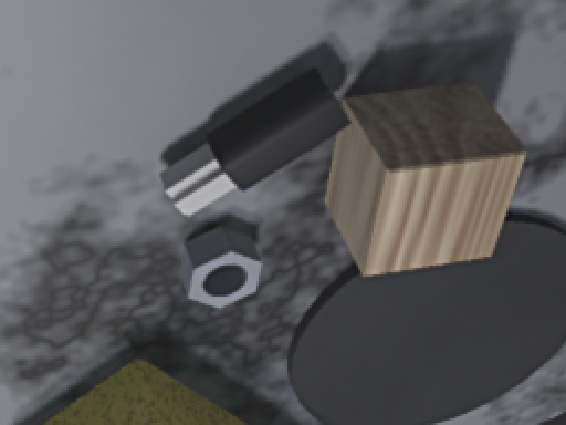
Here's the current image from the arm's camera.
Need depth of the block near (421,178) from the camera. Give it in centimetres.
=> approx. 24.8 cm
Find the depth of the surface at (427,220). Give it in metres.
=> approx. 0.259 m
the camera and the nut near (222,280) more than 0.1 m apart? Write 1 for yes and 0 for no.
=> 1
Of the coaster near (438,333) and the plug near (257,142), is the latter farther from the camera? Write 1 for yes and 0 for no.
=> 0
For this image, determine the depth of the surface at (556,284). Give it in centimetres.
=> approx. 34.1 cm
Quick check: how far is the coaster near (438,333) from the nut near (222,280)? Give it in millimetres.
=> approx. 85 mm
